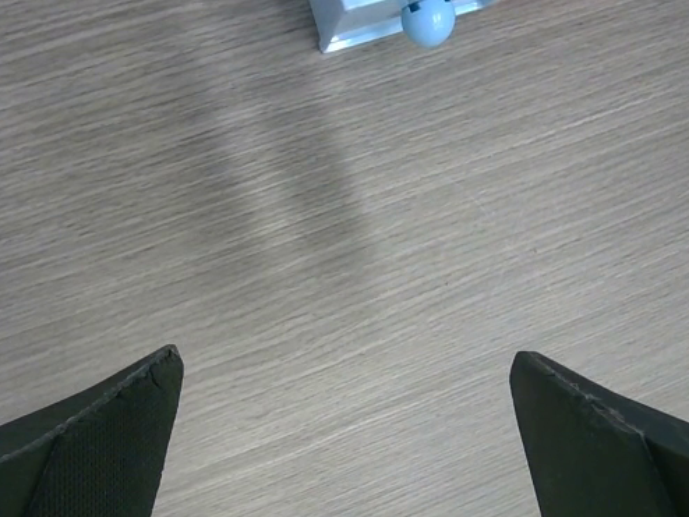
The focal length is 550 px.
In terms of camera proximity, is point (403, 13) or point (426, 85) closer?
point (403, 13)

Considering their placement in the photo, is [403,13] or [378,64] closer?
[403,13]

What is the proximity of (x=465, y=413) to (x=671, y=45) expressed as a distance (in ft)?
0.67

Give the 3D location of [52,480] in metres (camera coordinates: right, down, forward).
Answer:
(-0.046, 0.035, 0.085)

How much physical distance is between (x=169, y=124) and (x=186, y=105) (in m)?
0.01

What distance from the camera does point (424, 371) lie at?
26.5 centimetres

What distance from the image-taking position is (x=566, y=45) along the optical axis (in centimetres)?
25.1

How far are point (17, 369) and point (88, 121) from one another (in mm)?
107

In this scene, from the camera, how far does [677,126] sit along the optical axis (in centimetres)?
26.8

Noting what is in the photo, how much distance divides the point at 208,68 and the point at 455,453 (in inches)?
8.49

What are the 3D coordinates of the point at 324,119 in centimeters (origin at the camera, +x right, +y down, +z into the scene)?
(-0.8, -5.9, 23.6)

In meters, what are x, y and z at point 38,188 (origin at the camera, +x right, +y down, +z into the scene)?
(-0.121, -0.027, 0.221)

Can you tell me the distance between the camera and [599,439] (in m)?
0.10

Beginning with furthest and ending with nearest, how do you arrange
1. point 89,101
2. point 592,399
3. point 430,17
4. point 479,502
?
point 479,502
point 89,101
point 430,17
point 592,399

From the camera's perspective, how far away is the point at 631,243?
27.4 centimetres

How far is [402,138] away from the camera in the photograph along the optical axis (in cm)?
24.4

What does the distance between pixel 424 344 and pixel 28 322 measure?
174 mm

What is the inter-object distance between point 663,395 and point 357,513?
182 millimetres

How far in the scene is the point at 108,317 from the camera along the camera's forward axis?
234 mm

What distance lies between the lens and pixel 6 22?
210mm

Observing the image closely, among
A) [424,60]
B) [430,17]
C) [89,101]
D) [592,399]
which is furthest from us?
[424,60]

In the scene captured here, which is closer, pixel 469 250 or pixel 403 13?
pixel 403 13

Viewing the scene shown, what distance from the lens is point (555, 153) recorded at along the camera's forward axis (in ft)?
0.85
